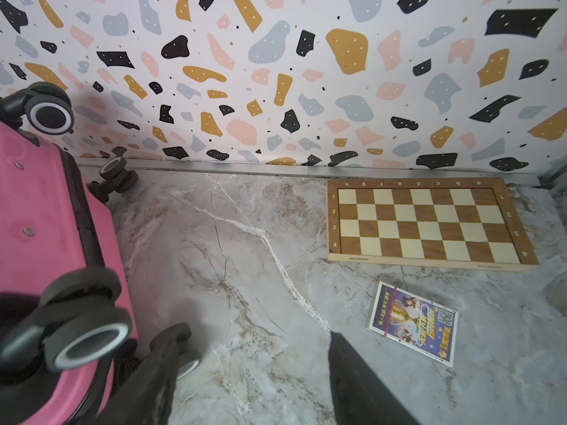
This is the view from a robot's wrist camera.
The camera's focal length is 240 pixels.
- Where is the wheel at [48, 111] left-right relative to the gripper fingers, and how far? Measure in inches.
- left 10in
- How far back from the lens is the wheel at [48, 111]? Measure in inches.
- 12in
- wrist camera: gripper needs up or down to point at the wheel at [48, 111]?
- up
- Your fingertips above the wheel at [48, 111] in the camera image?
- no
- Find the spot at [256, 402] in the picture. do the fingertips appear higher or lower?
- higher
